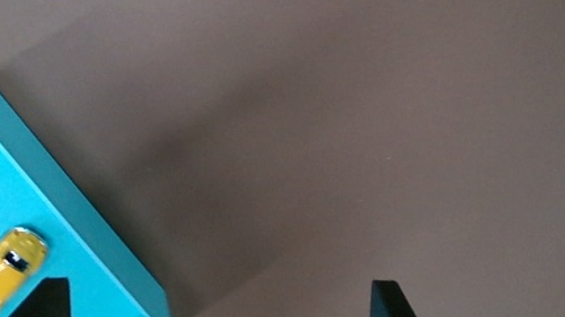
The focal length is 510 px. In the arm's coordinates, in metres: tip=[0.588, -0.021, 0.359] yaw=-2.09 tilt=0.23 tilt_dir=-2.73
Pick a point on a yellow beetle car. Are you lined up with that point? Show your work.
Yellow beetle car: at (4, 268)
Going straight down, the gripper lands at: (179, 81)
Offset right in the picture ~ -0.175 m
Offset up in the picture ~ -0.163 m
Picture right, in the arm's axes = (cos(yaw), sin(yaw)) = (cos(-2.09), sin(-2.09)) = (-0.496, -0.868)
Picture up, in the arm's axes = (-sin(yaw), cos(yaw)) = (0.868, -0.496)
Move = offset right * picture right + offset up * picture up = -0.175 * (-0.496, -0.868) + (-0.163) * (0.868, -0.496) = (-0.055, 0.233) m
New position = tip + move = (0.588, -0.021) + (-0.055, 0.233) = (0.533, 0.212) m
Length of the move = sqrt((-0.055)**2 + 0.233**2) = 0.239 m
Lined up (within 0.02 m)? 0.239 >= 0.02, so no
